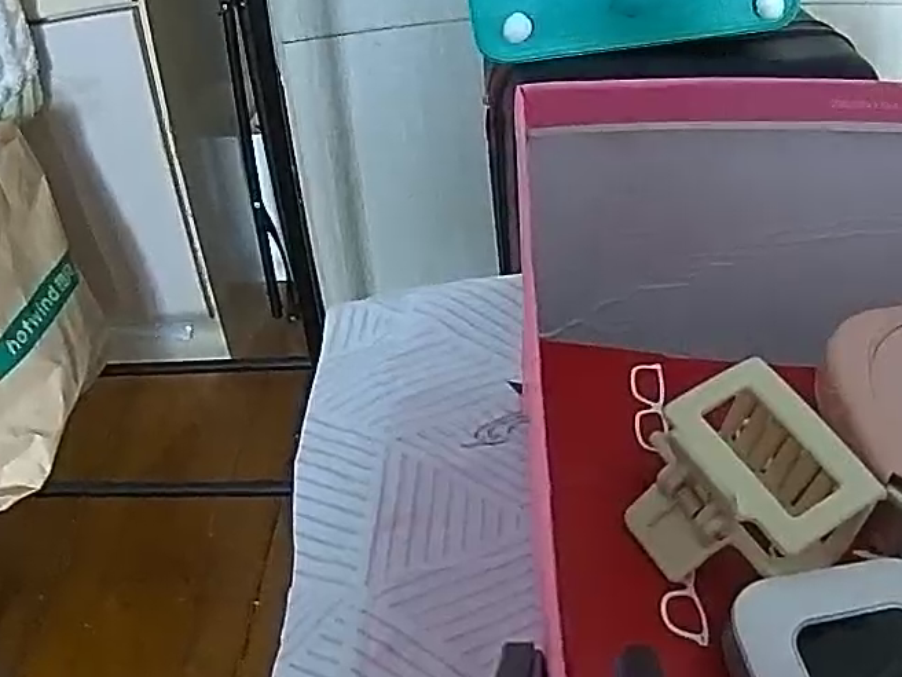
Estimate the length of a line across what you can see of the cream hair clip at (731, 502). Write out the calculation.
Physical size ≈ 5.5 cm
Endpoints: (660, 569), (821, 419)
Size in the image = √((821 − 660)² + (569 − 419)²) = 220 px
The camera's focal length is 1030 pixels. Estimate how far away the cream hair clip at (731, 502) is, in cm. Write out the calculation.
Distance from the camera = focal length × physical size / size in the image = 1030 × 5.5 / 220 = 25.8 cm
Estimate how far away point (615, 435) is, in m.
0.281
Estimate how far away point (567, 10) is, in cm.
81.8
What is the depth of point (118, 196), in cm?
115.3
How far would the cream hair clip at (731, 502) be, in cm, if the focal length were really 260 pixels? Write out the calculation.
Distance from the camera = focal length × physical size / size in the image = 260 × 5.5 / 220 = 6.5 cm
